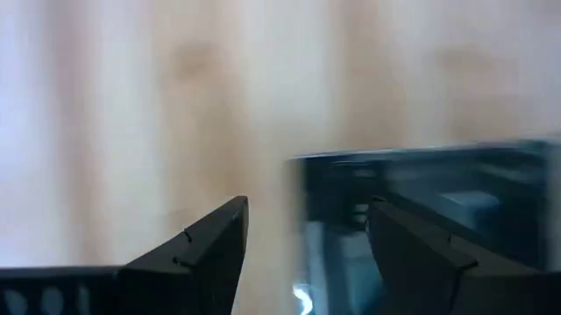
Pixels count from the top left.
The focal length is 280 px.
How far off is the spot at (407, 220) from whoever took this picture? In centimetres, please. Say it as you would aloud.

eight centimetres

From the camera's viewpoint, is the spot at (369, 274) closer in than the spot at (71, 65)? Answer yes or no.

no

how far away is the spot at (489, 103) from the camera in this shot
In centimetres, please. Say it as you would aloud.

seventeen centimetres

